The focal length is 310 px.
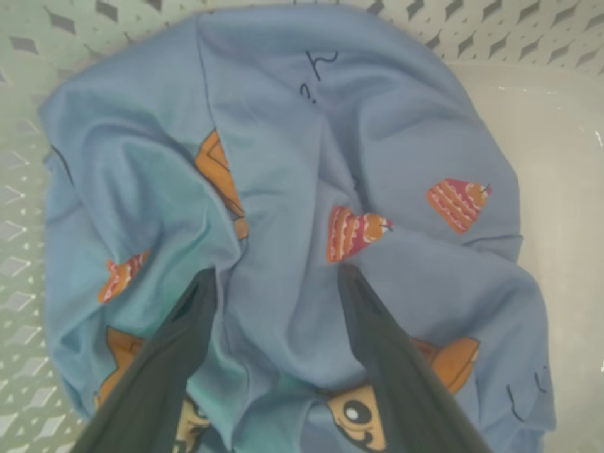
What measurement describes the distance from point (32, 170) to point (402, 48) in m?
0.131

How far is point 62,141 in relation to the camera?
9.2 centimetres

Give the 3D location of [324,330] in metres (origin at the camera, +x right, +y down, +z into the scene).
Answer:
(0.007, 0.033, 0.098)

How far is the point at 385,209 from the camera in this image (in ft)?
0.331

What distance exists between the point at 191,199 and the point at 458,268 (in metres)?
0.086

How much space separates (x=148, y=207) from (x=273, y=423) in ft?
0.264

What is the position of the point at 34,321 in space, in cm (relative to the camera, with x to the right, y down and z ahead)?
(-9.9, 3.5, 10.6)

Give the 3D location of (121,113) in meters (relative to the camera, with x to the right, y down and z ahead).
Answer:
(-0.056, -0.035, 0.091)

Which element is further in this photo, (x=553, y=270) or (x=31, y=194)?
(x=553, y=270)

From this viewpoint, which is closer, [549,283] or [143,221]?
[143,221]

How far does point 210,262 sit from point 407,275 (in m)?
0.061

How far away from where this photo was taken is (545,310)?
101 millimetres

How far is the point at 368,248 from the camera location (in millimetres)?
97

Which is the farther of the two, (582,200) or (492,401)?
(582,200)

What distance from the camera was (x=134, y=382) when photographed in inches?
2.42

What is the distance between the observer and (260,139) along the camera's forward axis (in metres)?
0.088

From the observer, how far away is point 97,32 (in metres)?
0.078

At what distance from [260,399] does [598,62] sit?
169mm

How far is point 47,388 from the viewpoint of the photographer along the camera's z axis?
4.34 inches

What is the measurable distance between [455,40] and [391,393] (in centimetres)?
11.3

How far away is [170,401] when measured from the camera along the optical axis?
68 millimetres
